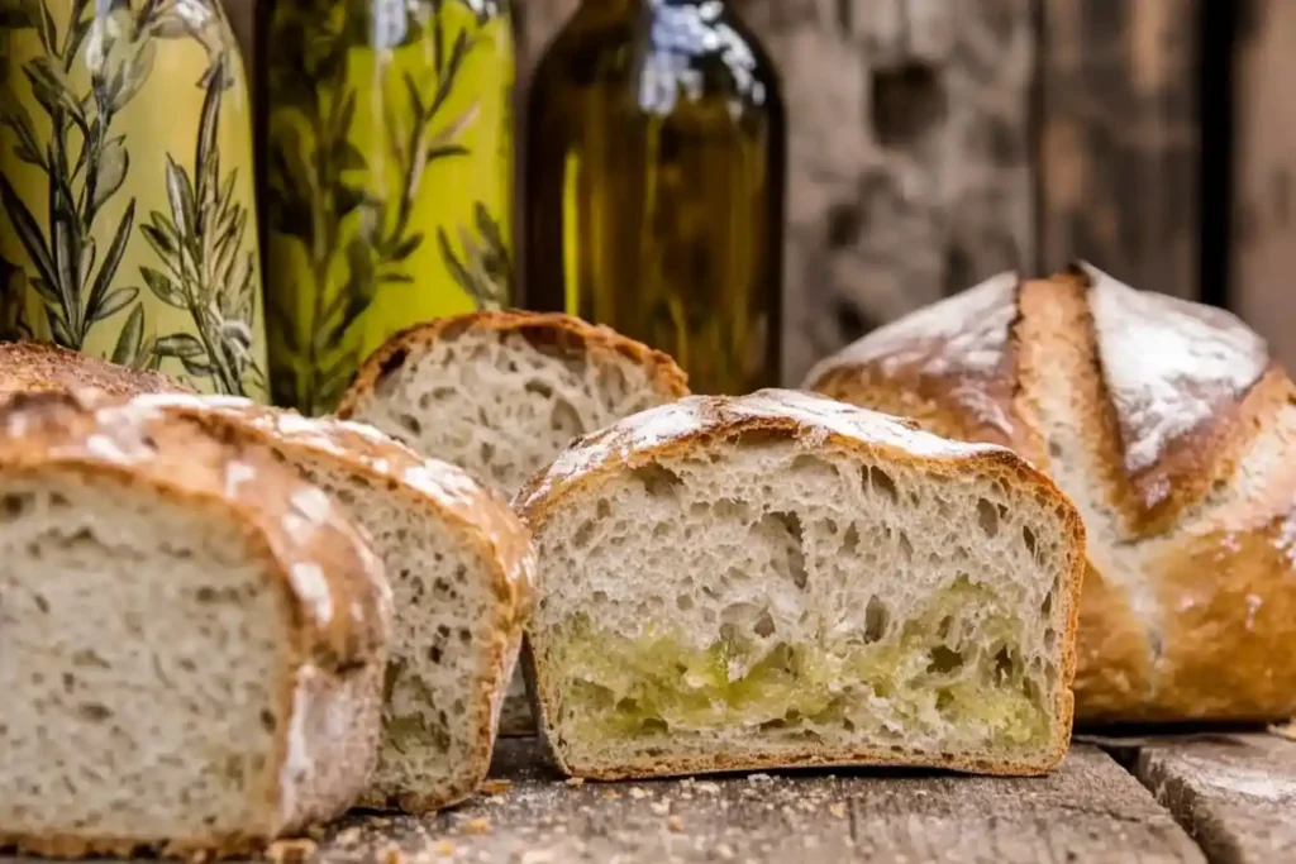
1. Looking at this picture, how long is the crusty bread slice near 799,593?
1: 5.7 centimeters
2: 8.2 centimeters
3: 16.9 centimeters
4: 11.8 centimeters
4: 11.8 centimeters
